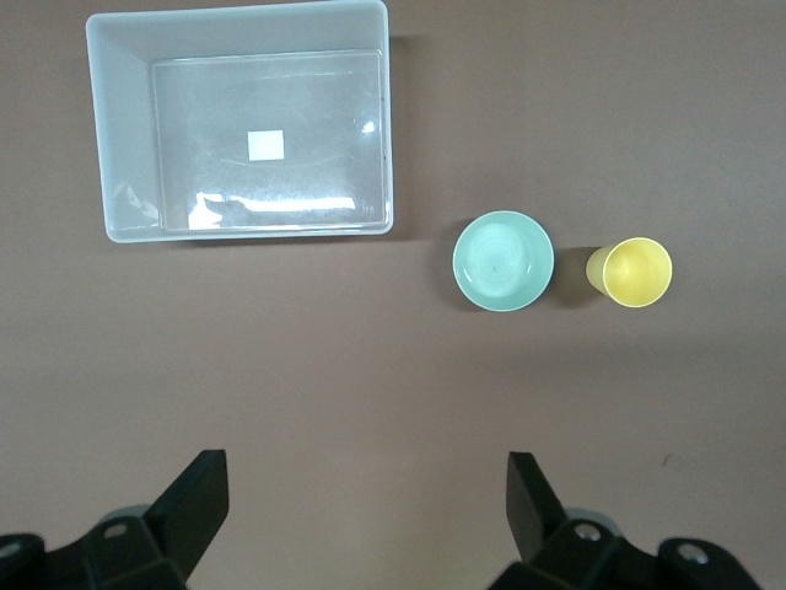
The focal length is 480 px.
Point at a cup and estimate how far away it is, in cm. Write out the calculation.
Location: (635, 272)
Edge pixels: (620, 242), (640, 307)
Size in pixels = √((640 - 620)² + (307 - 242)²) = 68 px
True size ≈ 8.2 cm
Distance = focal length × true size / size in pixels = 480 × 8.2 / 68 = 57.9 cm
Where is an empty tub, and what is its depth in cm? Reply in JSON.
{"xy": [319, 135], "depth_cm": 59.8}
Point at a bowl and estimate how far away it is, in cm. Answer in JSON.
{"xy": [502, 261], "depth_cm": 60.9}
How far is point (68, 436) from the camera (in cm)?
65.9
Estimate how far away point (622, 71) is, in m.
0.58
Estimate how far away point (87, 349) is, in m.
0.64
